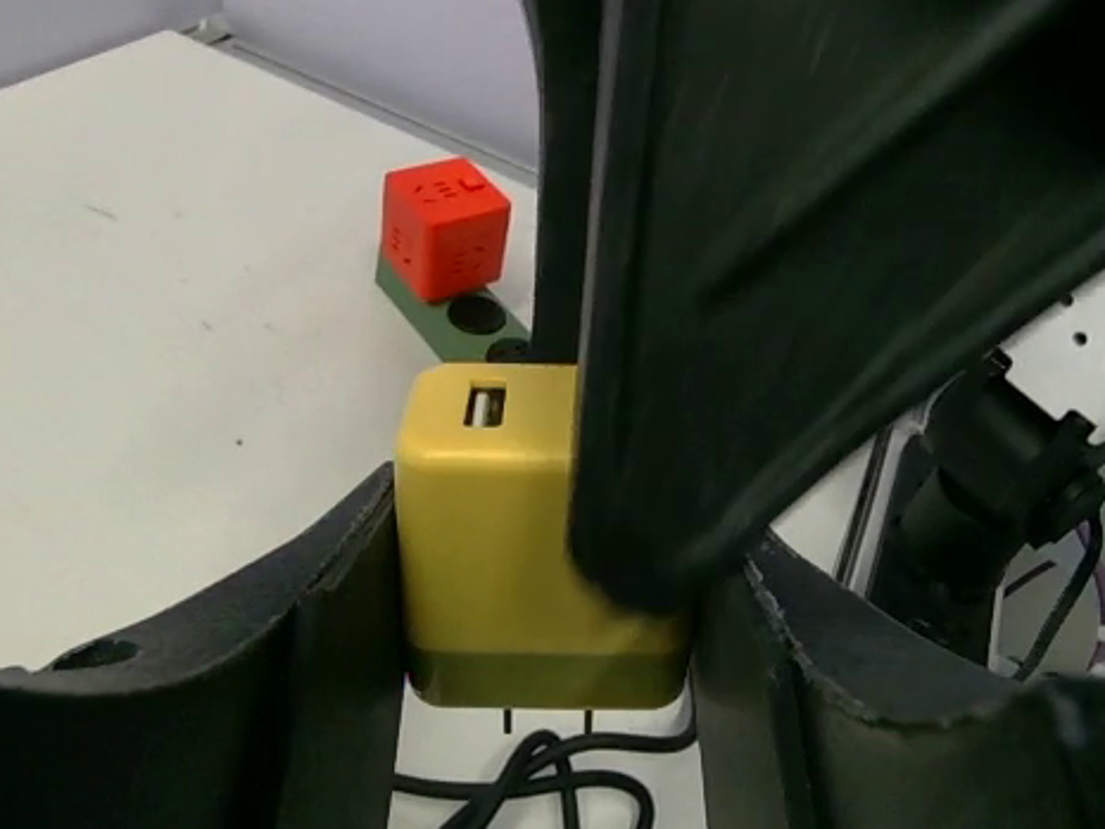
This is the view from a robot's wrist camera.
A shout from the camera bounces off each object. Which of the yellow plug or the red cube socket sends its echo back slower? the red cube socket
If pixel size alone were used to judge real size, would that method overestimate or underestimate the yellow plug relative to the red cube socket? overestimate
